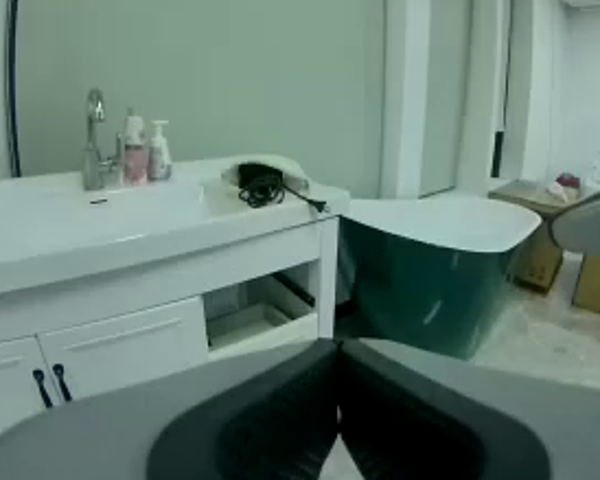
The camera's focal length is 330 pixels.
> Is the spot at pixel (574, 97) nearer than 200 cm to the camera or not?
No
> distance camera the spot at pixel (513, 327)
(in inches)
55.2 in
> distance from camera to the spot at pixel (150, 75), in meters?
0.950 m
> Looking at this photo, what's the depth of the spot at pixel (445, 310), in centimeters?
101.6 cm
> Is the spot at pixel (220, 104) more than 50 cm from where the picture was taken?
Yes
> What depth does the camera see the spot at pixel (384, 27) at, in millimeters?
1412 mm
